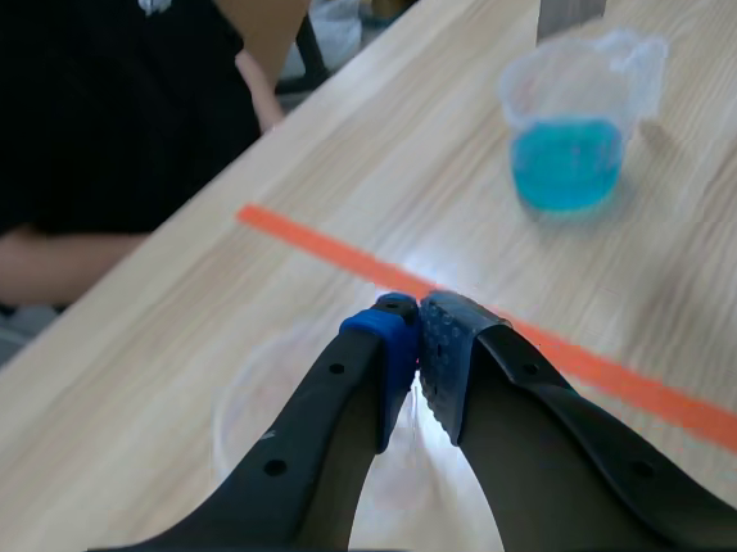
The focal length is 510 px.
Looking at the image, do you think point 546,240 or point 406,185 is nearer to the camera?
point 546,240

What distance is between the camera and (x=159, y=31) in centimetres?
63.9

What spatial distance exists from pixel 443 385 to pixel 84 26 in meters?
0.638

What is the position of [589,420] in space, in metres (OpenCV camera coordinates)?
(0.033, 0.022, 0.074)

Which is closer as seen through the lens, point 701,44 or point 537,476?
point 537,476

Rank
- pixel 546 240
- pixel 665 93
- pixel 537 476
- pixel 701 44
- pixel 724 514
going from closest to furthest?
1. pixel 724 514
2. pixel 537 476
3. pixel 546 240
4. pixel 665 93
5. pixel 701 44

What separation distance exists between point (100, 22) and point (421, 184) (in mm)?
434

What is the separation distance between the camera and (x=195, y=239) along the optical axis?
459 mm

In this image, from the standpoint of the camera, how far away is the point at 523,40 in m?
0.533

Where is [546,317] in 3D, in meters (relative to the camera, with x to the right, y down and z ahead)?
(0.113, 0.027, 0.318)

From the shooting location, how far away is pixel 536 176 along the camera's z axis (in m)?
0.350

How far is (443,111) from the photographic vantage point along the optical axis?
0.488m

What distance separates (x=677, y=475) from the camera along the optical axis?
6.4cm

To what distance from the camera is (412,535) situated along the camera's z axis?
0.841 ft

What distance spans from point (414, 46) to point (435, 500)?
0.496 metres

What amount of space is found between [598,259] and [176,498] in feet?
1.018

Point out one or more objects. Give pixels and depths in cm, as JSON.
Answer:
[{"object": "blue cup", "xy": [568, 150], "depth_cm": 32.0}, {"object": "empty cup", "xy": [252, 398], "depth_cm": 24.9}, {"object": "metal strip", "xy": [570, 0], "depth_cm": 26.9}]

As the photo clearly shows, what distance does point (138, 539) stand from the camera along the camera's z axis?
0.293 metres
